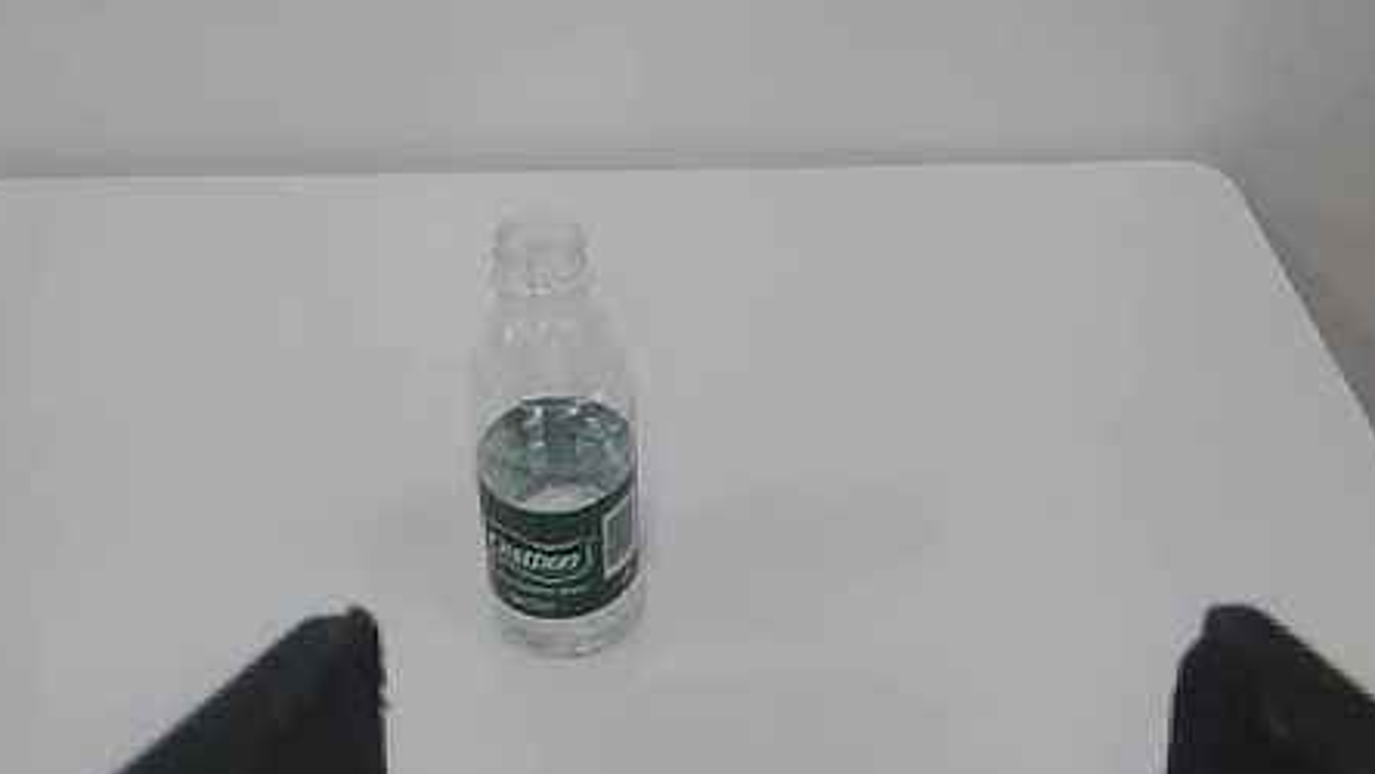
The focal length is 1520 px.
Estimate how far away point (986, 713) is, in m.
0.528
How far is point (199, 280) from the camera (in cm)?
73.5
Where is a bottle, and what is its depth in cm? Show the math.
Location: (558, 394)
Edges: (479, 437), (634, 432)
Size in pixels = √((634 - 479)² + (437 - 432)²) = 155 px
Physical size ≈ 5.2 cm
Depth = focal length · physical size / size in pixels = 1520 · 5.2 / 155 = 51.0 cm
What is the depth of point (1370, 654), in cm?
55.4
